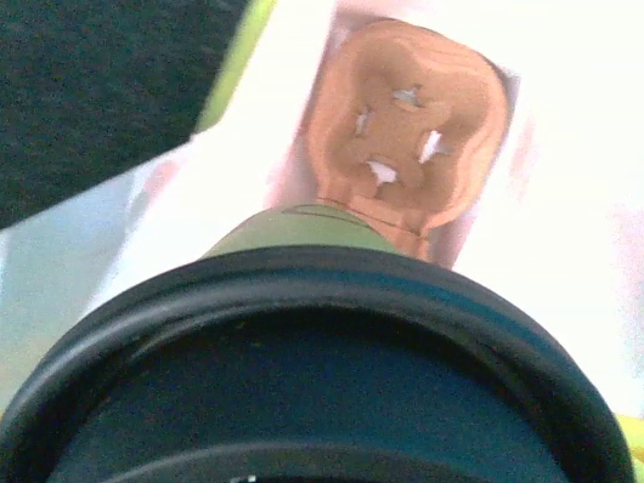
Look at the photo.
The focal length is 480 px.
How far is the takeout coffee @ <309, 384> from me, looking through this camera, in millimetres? about 52 mm
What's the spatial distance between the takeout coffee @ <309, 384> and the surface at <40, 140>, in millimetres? about 38 mm
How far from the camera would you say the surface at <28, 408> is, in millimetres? about 59 mm
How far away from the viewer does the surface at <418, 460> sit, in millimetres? about 48 mm
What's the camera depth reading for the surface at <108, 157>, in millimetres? about 56 mm
